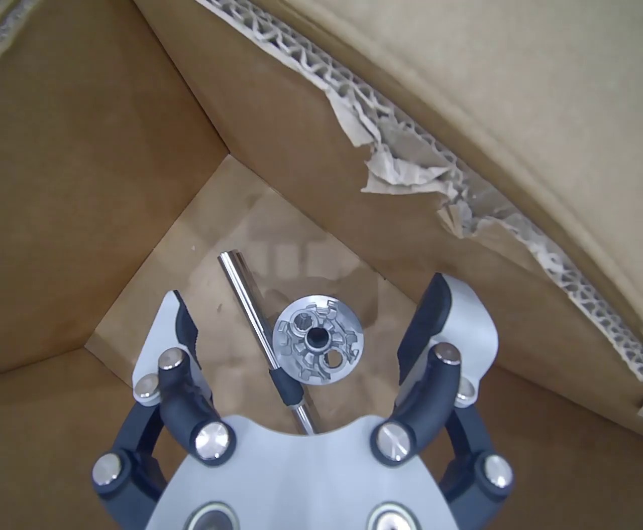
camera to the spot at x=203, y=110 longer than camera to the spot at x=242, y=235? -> No
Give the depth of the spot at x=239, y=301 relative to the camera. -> 7.7 inches
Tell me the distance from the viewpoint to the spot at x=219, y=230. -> 8.2 inches
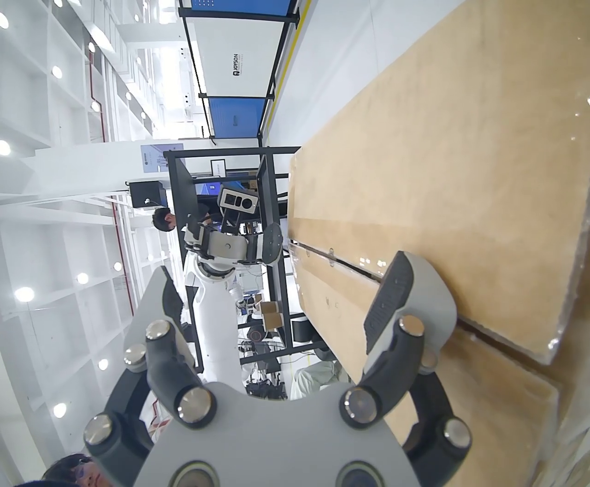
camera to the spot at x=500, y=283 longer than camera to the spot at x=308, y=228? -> No
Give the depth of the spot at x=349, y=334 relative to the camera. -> 7.6 inches
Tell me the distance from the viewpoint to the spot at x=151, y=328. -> 3.0 inches
